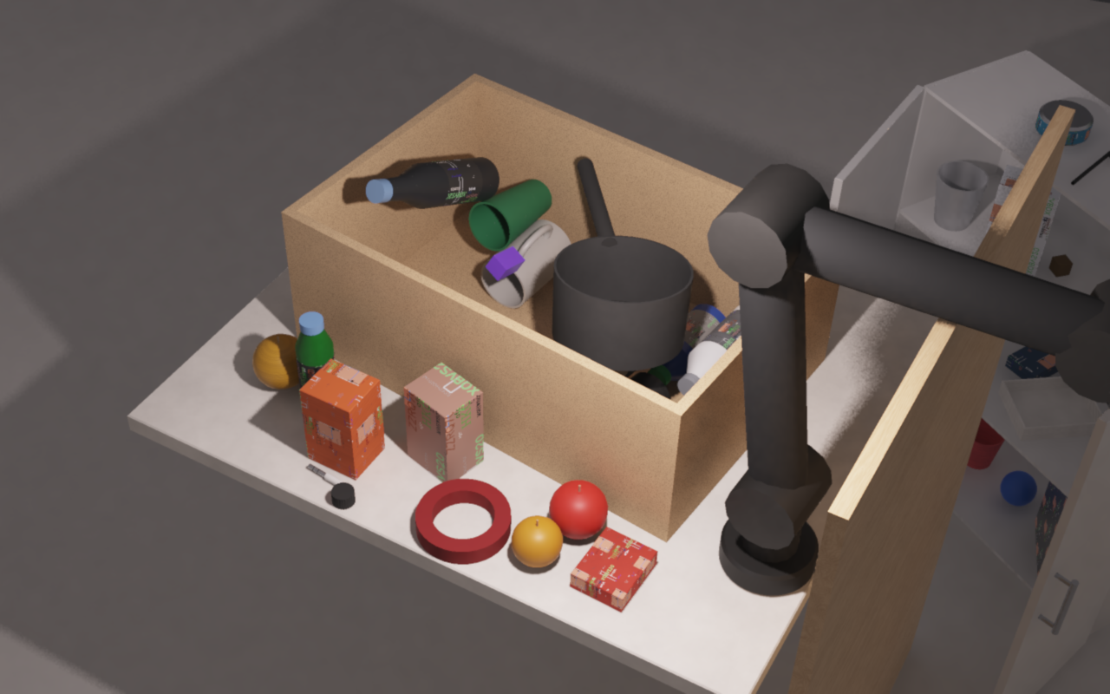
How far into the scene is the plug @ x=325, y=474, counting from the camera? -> about 1.91 m
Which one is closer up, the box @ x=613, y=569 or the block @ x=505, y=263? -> the box
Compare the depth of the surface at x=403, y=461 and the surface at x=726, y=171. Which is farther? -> the surface at x=726, y=171
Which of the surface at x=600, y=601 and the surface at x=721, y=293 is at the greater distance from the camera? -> the surface at x=721, y=293
